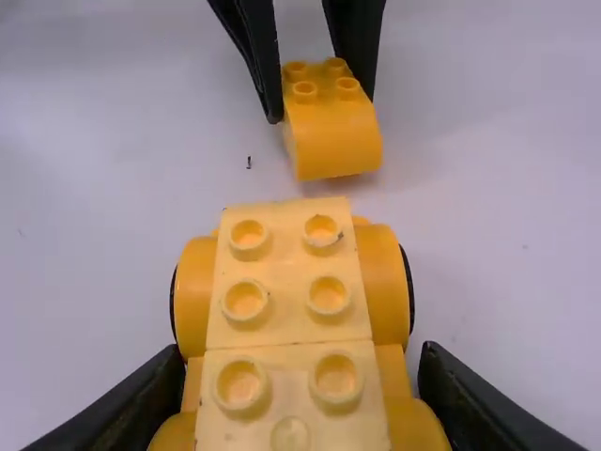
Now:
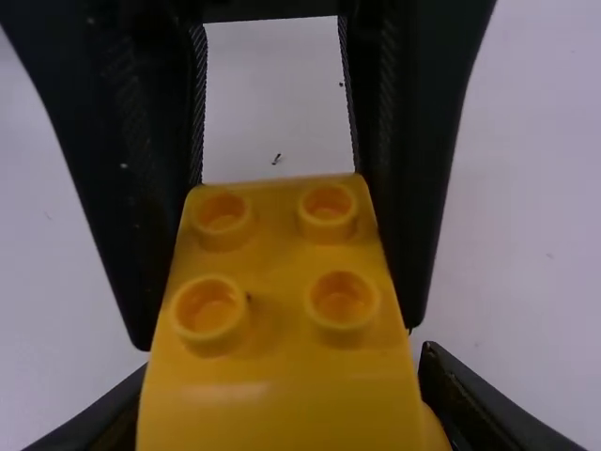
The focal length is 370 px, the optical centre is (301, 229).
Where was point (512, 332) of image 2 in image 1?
[493, 317]
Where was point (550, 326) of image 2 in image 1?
[531, 309]
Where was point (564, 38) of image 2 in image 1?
[537, 22]
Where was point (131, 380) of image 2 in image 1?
on the gripper
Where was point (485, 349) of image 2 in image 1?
[467, 336]
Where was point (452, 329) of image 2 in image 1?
[434, 318]
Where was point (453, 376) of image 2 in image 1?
on the gripper
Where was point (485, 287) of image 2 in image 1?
[465, 274]
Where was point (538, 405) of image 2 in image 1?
[520, 388]
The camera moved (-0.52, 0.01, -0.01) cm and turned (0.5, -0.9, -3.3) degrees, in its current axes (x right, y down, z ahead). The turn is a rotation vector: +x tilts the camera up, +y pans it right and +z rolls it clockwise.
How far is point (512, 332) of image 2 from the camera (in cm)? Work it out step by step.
Same point in image 1: (493, 317)
Lens distortion: small
Without the rotation = (493, 317) rotated by (-0.5, 0.9, 3.3) degrees = (495, 332)
Parallax in x = 495 - 512 = -17 px
Pixels from centre = 495 - 301 = 194 px
Depth = (focal length * move right - pixels from centre * move ahead) / parallax = (370 * (-0.52) - 194 * (-0.01)) / (-17) = (-192.4 - (-1.94)) / (-17) = -190.46 / (-17) = 11.2 cm
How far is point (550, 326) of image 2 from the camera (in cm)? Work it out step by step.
Same point in image 1: (531, 309)
Lens distortion: small
Without the rotation = (531, 309) rotated by (-0.5, 0.9, 3.3) degrees = (534, 327)
Parallax in x = 534 - 550 = -16 px
Pixels from centre = 534 - 301 = 233 px
Depth = (focal length * move right - pixels from centre * move ahead) / parallax = (370 * (-0.52) - 233 * (-0.01)) / (-16) = (-192.4 - (-2.33)) / (-16) = -190.07 / (-16) = 11.9 cm
